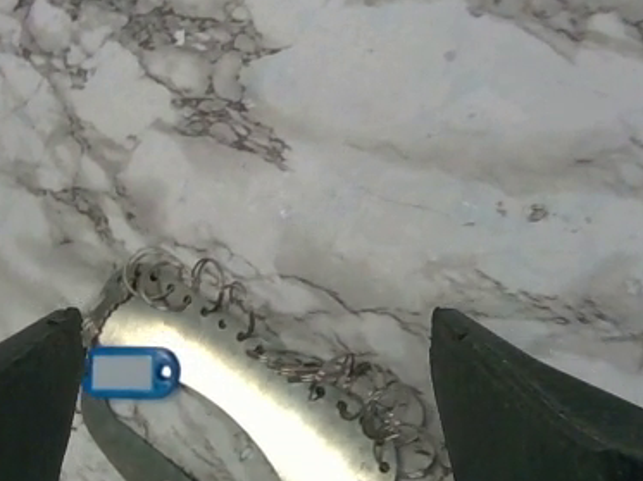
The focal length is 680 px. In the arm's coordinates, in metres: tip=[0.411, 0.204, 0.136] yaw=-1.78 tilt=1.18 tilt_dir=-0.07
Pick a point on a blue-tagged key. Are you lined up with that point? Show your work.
Blue-tagged key: at (119, 371)
Spot straight below the gripper: (369, 373)
Error right in the picture ~ -0.109 m
Error up in the picture ~ 0.004 m
Picture right, in the arm's axes = (cos(yaw), sin(yaw)) = (cos(-1.78), sin(-1.78)) = (-0.208, -0.978)
Picture up, in the arm's axes = (-sin(yaw), cos(yaw)) = (0.978, -0.208)
Move = error right * picture right + error up * picture up = -0.109 * (-0.208, -0.978) + 0.004 * (0.978, -0.208) = (0.027, 0.106) m
Goal = tip + move = (0.411, 0.204) + (0.027, 0.106) = (0.438, 0.310) m
Length of the move = sqrt(0.027**2 + 0.106**2) = 0.109 m
Lined up (within 0.02 m)? 0.109 >= 0.02, so no
